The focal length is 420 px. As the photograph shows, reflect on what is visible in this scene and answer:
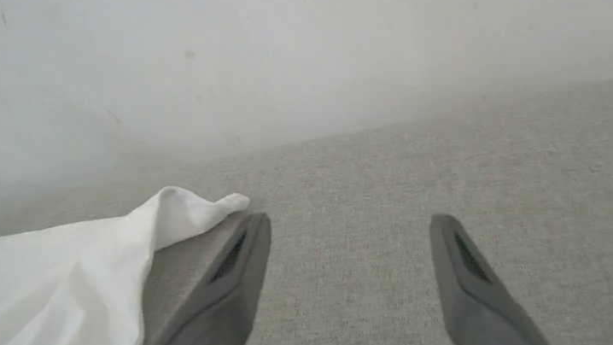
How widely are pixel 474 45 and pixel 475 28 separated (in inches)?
0.74

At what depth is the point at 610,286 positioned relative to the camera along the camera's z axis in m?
0.186

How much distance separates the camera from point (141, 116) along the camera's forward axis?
0.510m

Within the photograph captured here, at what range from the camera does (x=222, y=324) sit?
0.084 meters

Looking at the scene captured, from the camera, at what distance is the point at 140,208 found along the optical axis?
275 millimetres

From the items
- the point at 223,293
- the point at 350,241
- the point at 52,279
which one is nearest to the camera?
the point at 223,293

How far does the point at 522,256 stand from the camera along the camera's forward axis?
21.2 cm

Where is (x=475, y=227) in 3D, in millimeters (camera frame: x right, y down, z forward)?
(97, 32, 234)

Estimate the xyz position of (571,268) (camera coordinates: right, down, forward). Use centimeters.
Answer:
(13.3, 4.9, 19.9)

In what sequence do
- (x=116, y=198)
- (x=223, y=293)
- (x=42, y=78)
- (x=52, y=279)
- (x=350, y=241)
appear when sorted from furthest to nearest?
1. (x=42, y=78)
2. (x=116, y=198)
3. (x=52, y=279)
4. (x=350, y=241)
5. (x=223, y=293)

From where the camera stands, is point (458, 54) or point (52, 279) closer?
point (52, 279)

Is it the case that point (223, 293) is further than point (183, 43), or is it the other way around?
point (183, 43)

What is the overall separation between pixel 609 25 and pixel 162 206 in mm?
430

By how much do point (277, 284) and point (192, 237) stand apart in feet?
0.272

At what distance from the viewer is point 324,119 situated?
49.1 cm

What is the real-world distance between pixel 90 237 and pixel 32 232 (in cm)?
7.1

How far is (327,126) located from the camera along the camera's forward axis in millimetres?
498

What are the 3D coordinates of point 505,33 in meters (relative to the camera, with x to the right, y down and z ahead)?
(0.195, -0.137, 0.396)

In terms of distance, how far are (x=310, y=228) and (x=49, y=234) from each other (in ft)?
0.761

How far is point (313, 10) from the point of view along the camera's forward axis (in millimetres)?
397

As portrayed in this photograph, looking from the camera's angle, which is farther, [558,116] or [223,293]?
[558,116]

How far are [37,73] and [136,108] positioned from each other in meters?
0.102

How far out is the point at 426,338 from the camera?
197 mm
